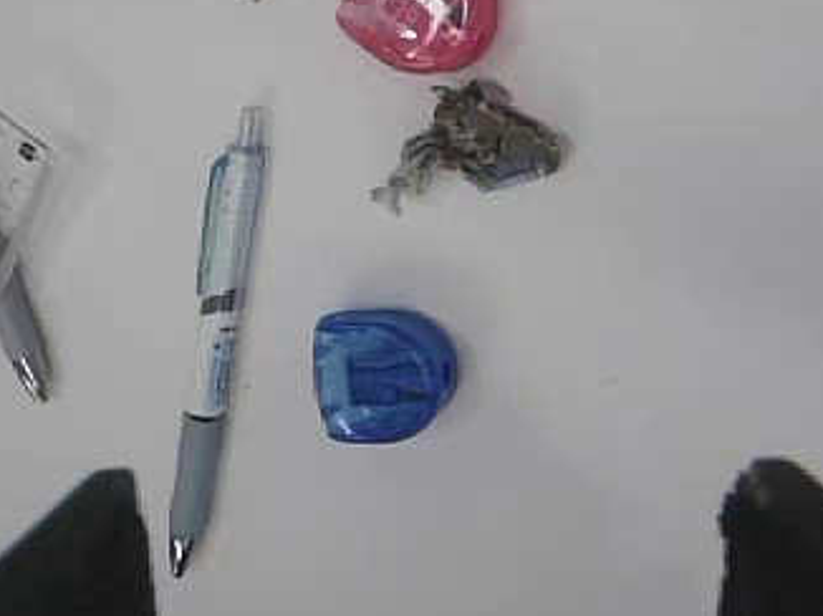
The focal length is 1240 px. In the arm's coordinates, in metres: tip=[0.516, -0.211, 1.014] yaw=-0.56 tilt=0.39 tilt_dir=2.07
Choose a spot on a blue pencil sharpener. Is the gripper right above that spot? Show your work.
Blue pencil sharpener: at (382, 362)
Going straight down, the gripper lands at: (697, 146)
Offset right in the image: about -0.082 m
Offset up in the image: about -0.062 m
Image right, in the arm's axes = (cos(yaw), sin(yaw)) = (cos(-0.56), sin(-0.56)) = (0.847, -0.531)
Image up, in the arm's axes = (-sin(yaw), cos(yaw)) = (0.531, 0.847)
Move = offset right * image right + offset up * image up = -0.082 * (0.847, -0.531) + (-0.062) * (0.531, 0.847) = (-0.102, -0.009) m
Target = tip + move = (0.516, -0.211) + (-0.102, -0.009) = (0.414, -0.220) m
Length of the move = sqrt((-0.102)^2 + (-0.009)^2) = 0.102 m
Lined up (within 0.02 m)? 0.102 >= 0.02, so no
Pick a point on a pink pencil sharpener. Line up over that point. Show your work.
Pink pencil sharpener: at (417, 8)
Going straight down, the gripper lands at: (697, 146)
Offset right in the image: about -0.074 m
Offset up in the image: about 0.035 m
Image right, in the arm's axes = (cos(yaw), sin(yaw)) = (cos(-0.56), sin(-0.56)) = (0.847, -0.531)
Image up, in the arm's axes = (-sin(yaw), cos(yaw)) = (0.531, 0.847)
Move = offset right * image right + offset up * image up = -0.074 * (0.847, -0.531) + 0.035 * (0.531, 0.847) = (-0.044, 0.069) m
Target = tip + move = (0.516, -0.211) + (-0.044, 0.069) = (0.472, -0.142) m
Length of the move = sqrt((-0.044)^2 + 0.069^2) = 0.082 m
Lined up to begin with (within 0.02 m)? 0.082 >= 0.02, so no
